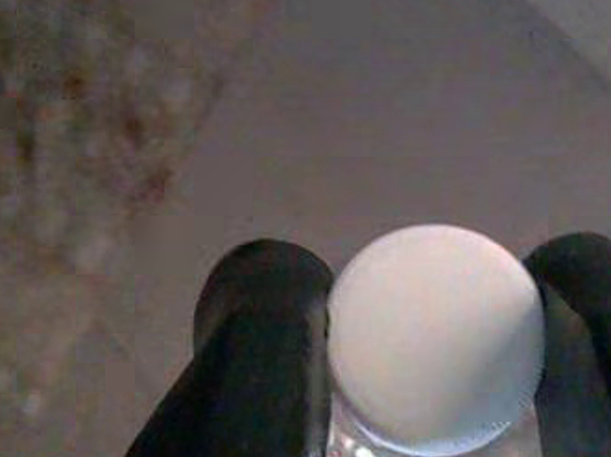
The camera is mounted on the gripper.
What's the depth to the spot at (x=407, y=23)? -> Along the camera's viewing axis, the spot at (x=407, y=23) is 65.4 cm out.
Give the pixel coordinates of a white cap. -> (x=434, y=336)
Give me the range from the camera to the spot at (x=174, y=163). -> The camera is separated from the spot at (x=174, y=163) by 71.4 cm.
